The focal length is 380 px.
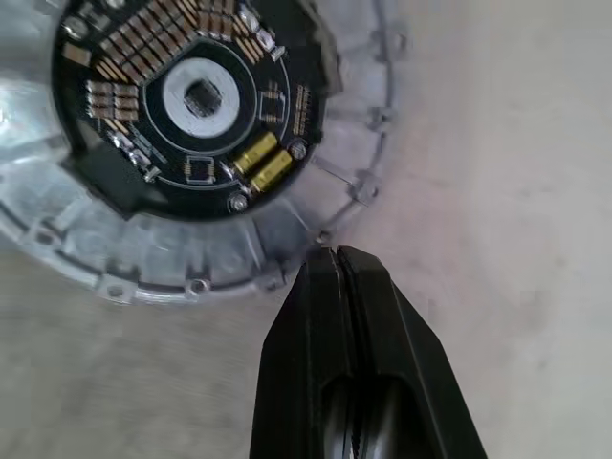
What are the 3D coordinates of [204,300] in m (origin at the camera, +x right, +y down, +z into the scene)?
(-0.025, 0.018, 0.098)

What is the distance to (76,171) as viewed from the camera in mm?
87

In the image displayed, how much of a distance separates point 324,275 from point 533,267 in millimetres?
112

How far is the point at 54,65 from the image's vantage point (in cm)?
7.9

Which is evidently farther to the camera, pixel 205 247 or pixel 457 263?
pixel 457 263

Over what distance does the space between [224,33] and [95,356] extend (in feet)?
0.293

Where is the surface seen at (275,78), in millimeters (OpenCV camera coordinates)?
(-6, -38, 95)

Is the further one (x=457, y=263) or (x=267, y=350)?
(x=457, y=263)

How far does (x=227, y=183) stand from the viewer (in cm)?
9.7

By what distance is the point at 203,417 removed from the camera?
4.33 inches

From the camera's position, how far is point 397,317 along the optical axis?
0.066 meters

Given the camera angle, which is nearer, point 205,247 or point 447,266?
point 205,247

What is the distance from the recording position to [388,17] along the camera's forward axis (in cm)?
10.0

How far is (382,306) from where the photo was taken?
6.8cm

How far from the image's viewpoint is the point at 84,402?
0.330 feet

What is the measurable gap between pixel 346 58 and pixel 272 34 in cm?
2.0

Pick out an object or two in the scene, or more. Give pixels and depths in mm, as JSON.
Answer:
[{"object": "lid", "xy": [190, 143], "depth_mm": 94}]

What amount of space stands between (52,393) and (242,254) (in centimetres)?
6.1
